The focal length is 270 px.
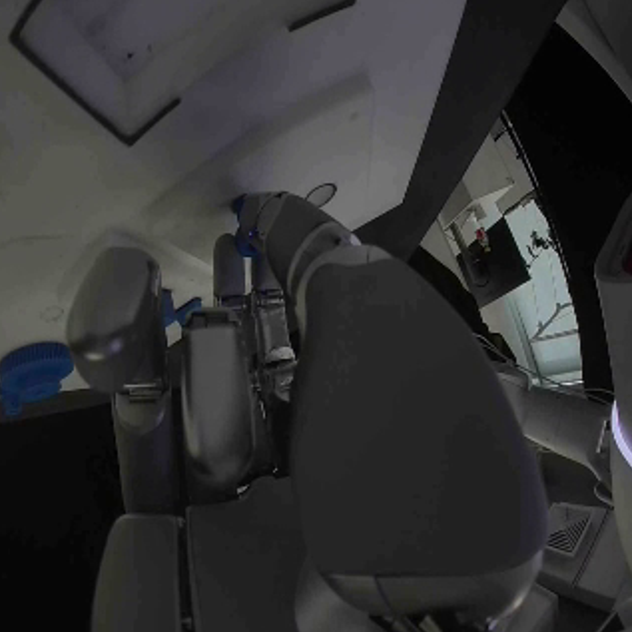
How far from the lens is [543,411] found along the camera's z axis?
388 mm

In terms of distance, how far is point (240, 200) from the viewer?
0.123m

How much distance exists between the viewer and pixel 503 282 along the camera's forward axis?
146.5 centimetres

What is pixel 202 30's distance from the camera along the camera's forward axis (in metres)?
0.044

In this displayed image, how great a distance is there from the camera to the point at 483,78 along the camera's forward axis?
0.417ft

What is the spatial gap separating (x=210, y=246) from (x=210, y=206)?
3.3 centimetres

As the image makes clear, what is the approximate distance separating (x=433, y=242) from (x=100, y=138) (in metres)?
1.620

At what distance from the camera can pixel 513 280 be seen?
140.6 centimetres

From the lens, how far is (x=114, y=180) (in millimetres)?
79

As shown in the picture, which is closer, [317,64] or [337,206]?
[317,64]

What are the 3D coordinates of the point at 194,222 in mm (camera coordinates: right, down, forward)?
(-60, -37, 121)

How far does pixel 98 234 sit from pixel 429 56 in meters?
0.164

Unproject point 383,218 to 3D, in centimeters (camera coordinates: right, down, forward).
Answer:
(7.2, -8.4, 27.5)

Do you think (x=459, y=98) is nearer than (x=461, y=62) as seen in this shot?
No

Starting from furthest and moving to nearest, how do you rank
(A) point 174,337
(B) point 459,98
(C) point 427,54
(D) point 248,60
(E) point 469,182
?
(E) point 469,182
(A) point 174,337
(B) point 459,98
(C) point 427,54
(D) point 248,60

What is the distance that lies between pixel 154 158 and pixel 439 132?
18.3 cm

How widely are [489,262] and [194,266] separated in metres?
1.807

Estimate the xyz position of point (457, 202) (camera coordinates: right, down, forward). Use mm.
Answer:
(815, -526, 1370)

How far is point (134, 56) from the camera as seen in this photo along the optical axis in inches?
1.53

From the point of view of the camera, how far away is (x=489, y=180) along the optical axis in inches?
51.98

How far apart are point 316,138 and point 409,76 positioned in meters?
0.054

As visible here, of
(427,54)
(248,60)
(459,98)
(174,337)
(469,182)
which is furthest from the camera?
(469,182)

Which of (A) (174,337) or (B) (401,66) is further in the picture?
(A) (174,337)
